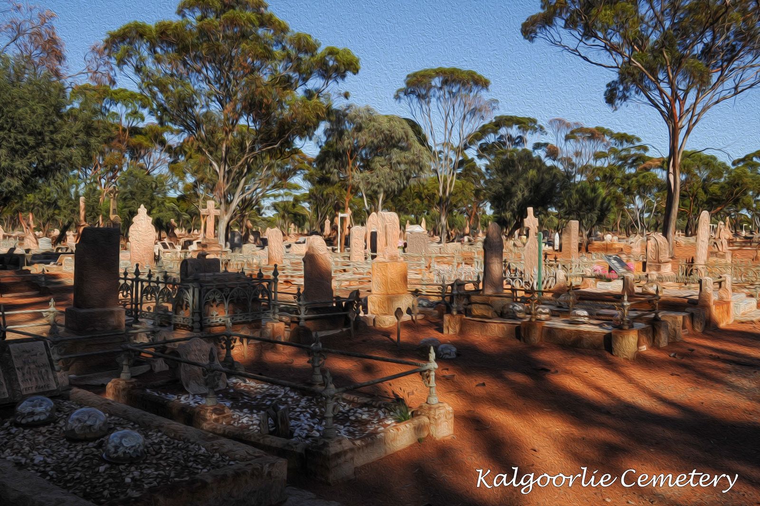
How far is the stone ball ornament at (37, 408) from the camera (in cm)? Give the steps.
Endpoints: (15, 411), (55, 411)
Real size ~ 37.7 cm
Apparent size = 55 - 15 = 40 px
Focal length ~ 560 px
Distance = focal length * real size / apparent size = 560 * 37.7 / 40 = 527.8 cm
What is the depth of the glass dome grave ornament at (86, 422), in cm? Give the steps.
Endpoints: (65, 426), (108, 426)
Real size ~ 37.8 cm
Apparent size = 108 - 65 = 43 px
Distance = focal length * real size / apparent size = 560 * 37.8 / 43 = 492.3 cm
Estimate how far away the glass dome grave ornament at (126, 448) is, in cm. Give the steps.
Endpoints: (103, 446), (145, 446)
Real size ~ 32.5 cm
Apparent size = 145 - 103 = 42 px
Distance = focal length * real size / apparent size = 560 * 32.5 / 42 = 433.3 cm
